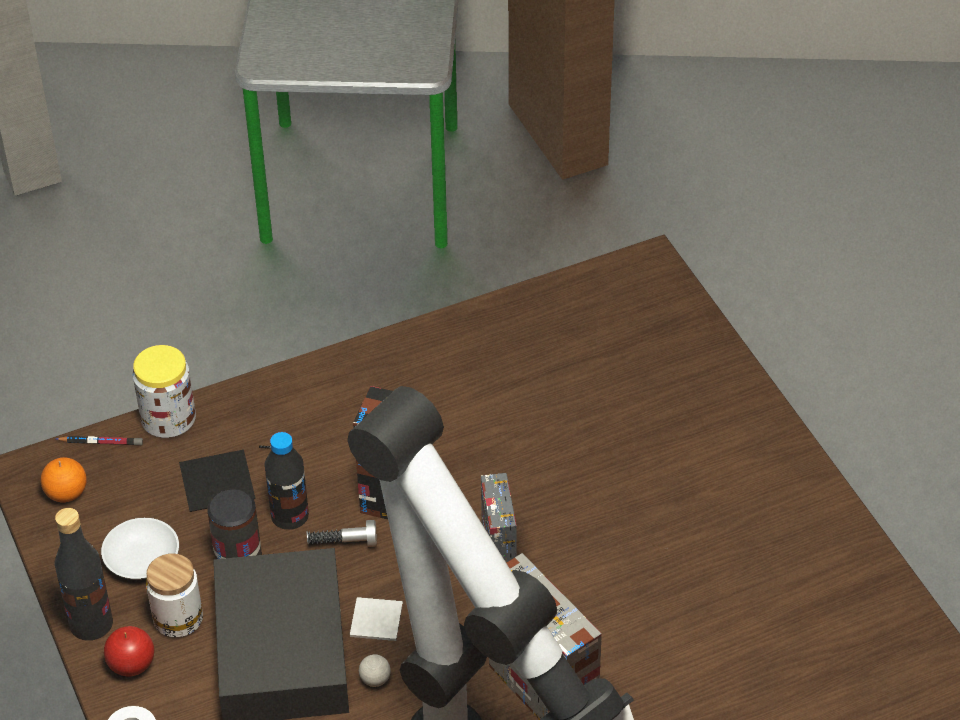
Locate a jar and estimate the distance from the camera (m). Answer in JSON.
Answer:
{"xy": [174, 595], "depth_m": 3.062}

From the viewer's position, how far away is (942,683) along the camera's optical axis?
3062mm

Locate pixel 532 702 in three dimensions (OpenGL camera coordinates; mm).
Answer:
(69, -453, -3020)

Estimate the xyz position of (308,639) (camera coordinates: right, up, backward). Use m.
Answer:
(-0.228, -0.372, -3.040)

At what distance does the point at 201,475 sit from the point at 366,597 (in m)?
0.33

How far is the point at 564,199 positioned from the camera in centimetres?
503.1

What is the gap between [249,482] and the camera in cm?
331.4

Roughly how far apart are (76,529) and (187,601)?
0.19 m

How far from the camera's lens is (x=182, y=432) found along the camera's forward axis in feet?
11.07

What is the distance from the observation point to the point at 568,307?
3551mm

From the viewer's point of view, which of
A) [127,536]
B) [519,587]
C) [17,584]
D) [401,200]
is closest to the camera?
[519,587]

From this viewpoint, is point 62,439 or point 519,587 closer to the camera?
point 519,587

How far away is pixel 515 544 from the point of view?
3.05 metres

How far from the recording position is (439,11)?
4753 millimetres

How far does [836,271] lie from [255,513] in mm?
2073

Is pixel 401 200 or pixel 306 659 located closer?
pixel 306 659

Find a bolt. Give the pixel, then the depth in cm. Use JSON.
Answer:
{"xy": [347, 535], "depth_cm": 321.4}

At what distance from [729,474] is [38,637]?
5.044ft

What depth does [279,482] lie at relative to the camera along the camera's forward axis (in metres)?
3.18
